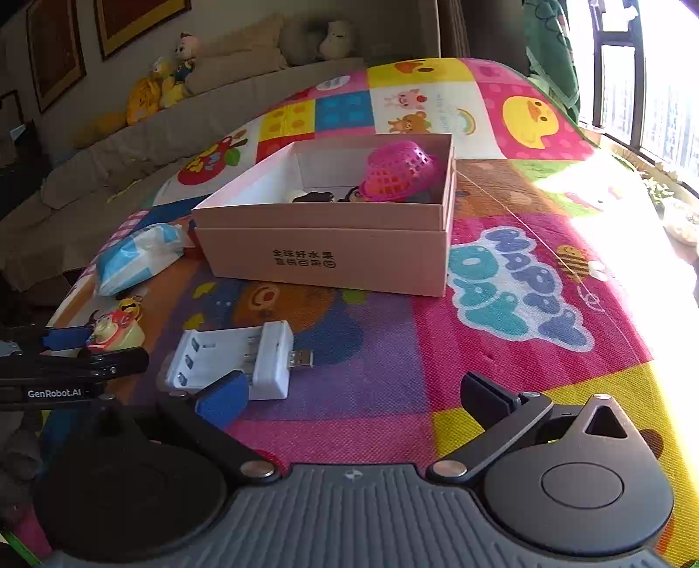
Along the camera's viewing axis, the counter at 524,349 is 0.17 m out.
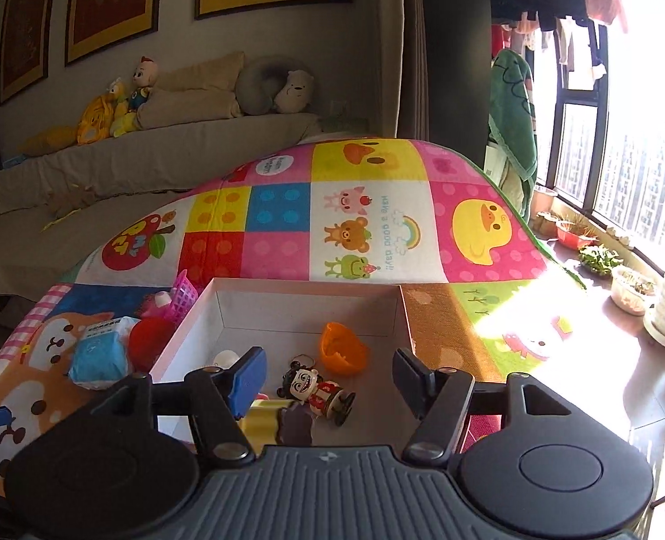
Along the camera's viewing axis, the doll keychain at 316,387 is 0.26 m out.
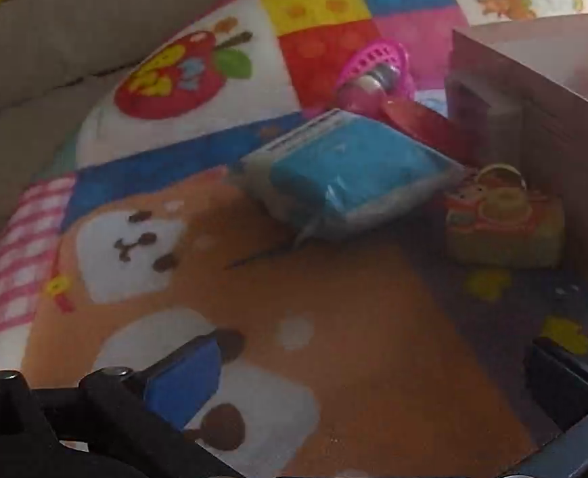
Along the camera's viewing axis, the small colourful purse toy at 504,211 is 0.21 m out.
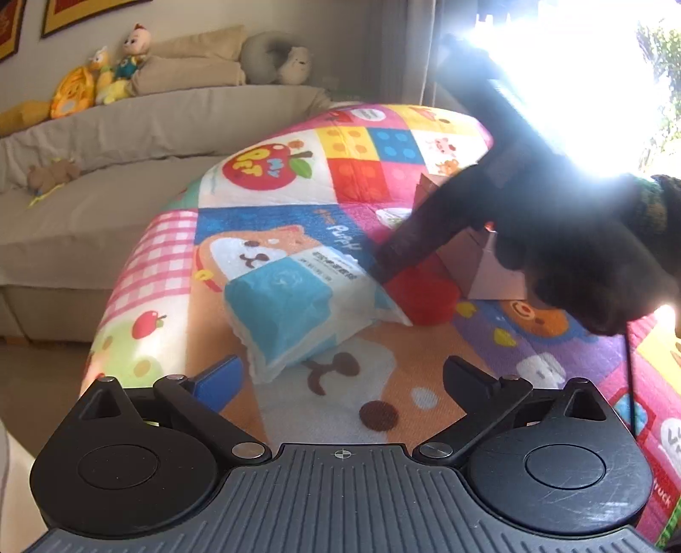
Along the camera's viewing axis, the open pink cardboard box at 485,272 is 0.26 m out.
